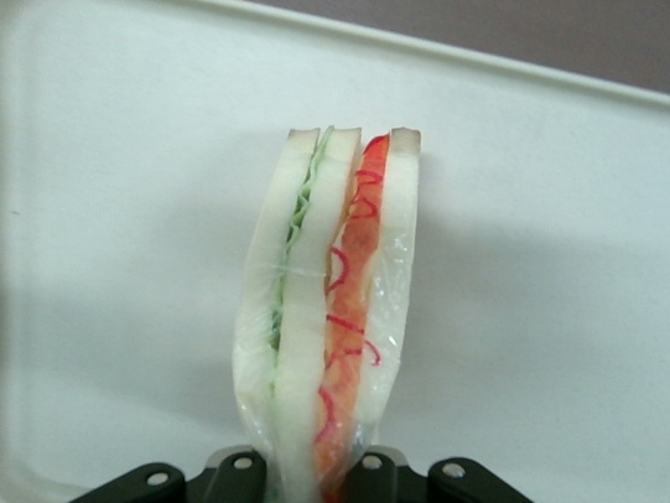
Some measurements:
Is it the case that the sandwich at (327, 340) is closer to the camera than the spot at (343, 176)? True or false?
true

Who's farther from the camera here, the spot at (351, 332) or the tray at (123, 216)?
the tray at (123, 216)

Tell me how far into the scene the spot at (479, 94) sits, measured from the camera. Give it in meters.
around 0.203 meters

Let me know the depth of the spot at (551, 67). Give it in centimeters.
around 20.0 centimeters

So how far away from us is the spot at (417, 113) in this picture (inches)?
around 8.1 inches

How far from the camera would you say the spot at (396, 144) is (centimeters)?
around 16.2 centimeters

